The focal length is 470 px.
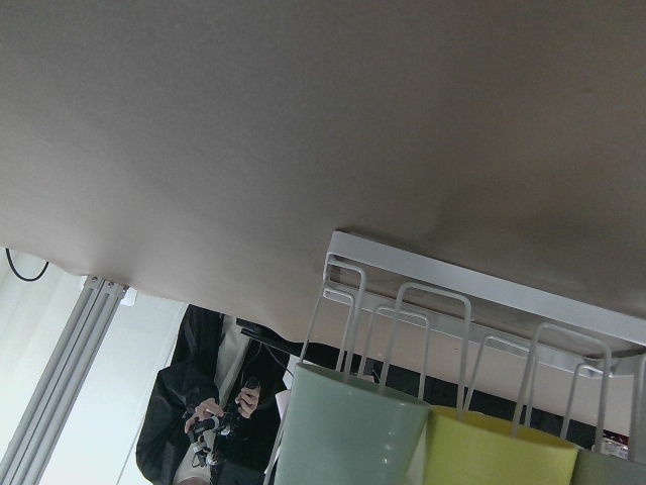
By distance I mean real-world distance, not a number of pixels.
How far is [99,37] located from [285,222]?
15.0 cm

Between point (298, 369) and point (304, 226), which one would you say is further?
point (304, 226)

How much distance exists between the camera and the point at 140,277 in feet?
2.332

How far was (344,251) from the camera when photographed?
0.270 metres

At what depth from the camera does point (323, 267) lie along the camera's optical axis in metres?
0.362

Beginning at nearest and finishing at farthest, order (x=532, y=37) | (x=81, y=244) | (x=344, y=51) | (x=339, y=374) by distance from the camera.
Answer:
(x=532, y=37), (x=344, y=51), (x=339, y=374), (x=81, y=244)

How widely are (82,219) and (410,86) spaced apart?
0.414m

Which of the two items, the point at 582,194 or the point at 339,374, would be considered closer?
the point at 582,194

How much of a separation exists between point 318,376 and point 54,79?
0.600 ft

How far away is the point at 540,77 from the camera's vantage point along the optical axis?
12.5 cm

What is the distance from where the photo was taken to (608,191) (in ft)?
0.533

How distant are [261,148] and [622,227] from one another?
15.0 cm

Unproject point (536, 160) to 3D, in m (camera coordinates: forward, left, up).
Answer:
(0.159, -0.072, 0.029)

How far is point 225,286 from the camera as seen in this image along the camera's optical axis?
0.576 m

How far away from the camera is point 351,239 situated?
272 mm

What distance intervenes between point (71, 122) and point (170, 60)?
0.364 ft

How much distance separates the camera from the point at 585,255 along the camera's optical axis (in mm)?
212

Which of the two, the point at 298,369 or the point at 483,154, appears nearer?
the point at 483,154

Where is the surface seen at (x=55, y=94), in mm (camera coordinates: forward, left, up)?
(222, 127, 72)

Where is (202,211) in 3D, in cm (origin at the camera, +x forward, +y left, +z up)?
(32.3, 8.3, 2.3)

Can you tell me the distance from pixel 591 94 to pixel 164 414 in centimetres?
167.2

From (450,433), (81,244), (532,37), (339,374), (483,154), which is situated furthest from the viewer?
(81,244)

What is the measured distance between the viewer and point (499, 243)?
0.228 meters
